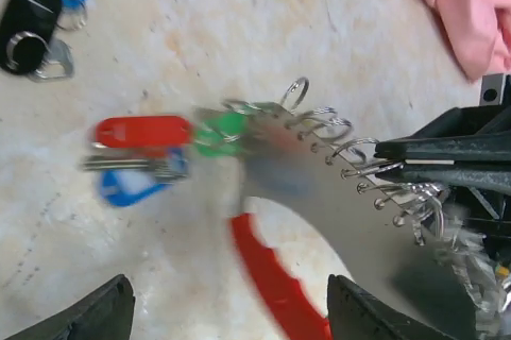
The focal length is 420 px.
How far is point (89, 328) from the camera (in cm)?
10.3
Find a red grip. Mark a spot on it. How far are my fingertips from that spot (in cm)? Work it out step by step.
Where the fingertips would meet: at (231, 286), depth ≈ 14.9 cm
Red grip: at (304, 325), depth ≈ 18.4 cm
Ahead = object depth − fingertip depth = 18.4 − 14.9 = 3.5 cm
Right of the fingertips ≈ 3.3 cm
Down from the fingertips ≈ 2.2 cm
Straight-line distance = √(ahead² + right² + down²) = √(3.5² + 3.3² + 2.2²) = 5.3 cm
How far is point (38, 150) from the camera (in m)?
0.191
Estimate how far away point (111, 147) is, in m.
0.209
